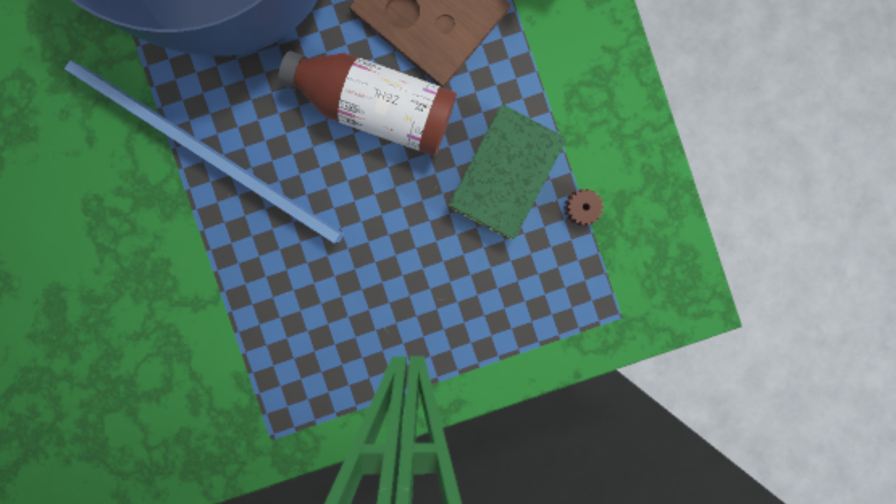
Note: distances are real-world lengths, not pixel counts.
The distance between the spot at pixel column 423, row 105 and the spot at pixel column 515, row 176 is 4 inches.
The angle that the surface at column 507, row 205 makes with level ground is 0 deg.
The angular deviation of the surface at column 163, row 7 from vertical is 90 deg.
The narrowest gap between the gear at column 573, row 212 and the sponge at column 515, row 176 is 1 inch.
